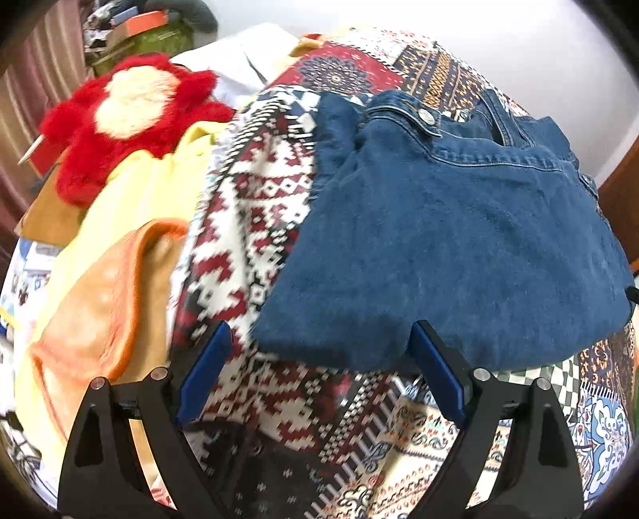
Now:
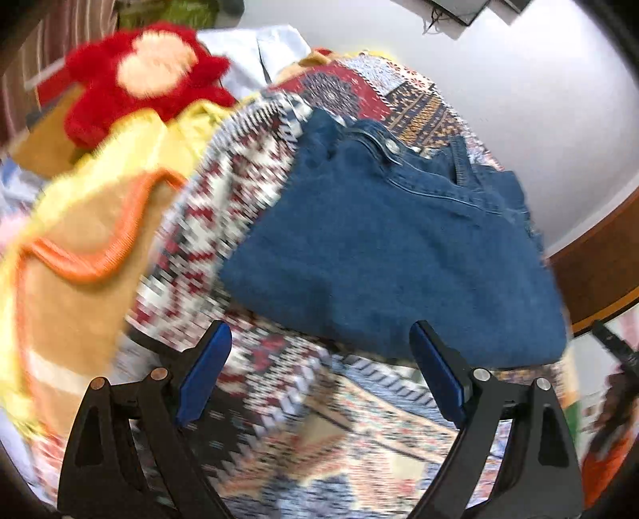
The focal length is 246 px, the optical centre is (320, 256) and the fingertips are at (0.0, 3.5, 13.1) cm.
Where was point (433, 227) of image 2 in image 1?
[494, 205]
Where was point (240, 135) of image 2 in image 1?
[240, 150]
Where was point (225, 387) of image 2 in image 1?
[294, 445]
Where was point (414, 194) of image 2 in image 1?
[464, 167]
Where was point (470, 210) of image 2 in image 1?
[527, 173]
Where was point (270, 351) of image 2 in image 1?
[336, 396]
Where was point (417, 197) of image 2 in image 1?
[469, 171]
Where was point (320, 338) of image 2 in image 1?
[392, 369]
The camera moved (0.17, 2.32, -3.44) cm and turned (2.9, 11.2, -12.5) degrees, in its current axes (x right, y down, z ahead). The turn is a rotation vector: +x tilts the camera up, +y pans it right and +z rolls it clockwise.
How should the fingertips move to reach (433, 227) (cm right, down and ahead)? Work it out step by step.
Match in image 1: (494, 205)
Lens distortion: large, but it has little effect on this depth
With the camera's turn undone = (494, 205) rotated by (-2.9, -11.2, 12.5) degrees = (434, 252)
Parallax in y = 252 - 227 = 25 px
Pixels from centre = 252 - 256 = -4 px
Depth = (focal length × move down - pixels from centre × move ahead) / parallax = (246 × 2.32 - (-4) × (-3.44)) / 25 = (570.72 - 13.76) / 25 = 556.96 / 25 = 22.3 cm
Right of the camera ≈ 11.1 cm
Down from the camera ≈ -2.9 cm
From the fingertips = (right, down, depth) - fingertips = (11.1, -2.9, 22.3) - (0.0, 3.5, 13.1) = (11.1, -6.4, 9.2) cm
Would closing now pinch that exact spot? no
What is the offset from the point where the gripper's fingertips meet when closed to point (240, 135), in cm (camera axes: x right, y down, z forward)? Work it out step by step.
Match in image 1: (240, 150)
Lens distortion: too large to triangulate
Estimated depth ≈ 17.3 cm
Right of the camera ≈ -6.4 cm
Down from the camera ≈ -9.7 cm
From the fingertips = (right, down, depth) - fingertips = (-6.4, -9.7, 17.3) - (0.0, 3.5, 13.1) = (-6.4, -13.2, 4.2) cm
Would closing now pinch that exact spot? no
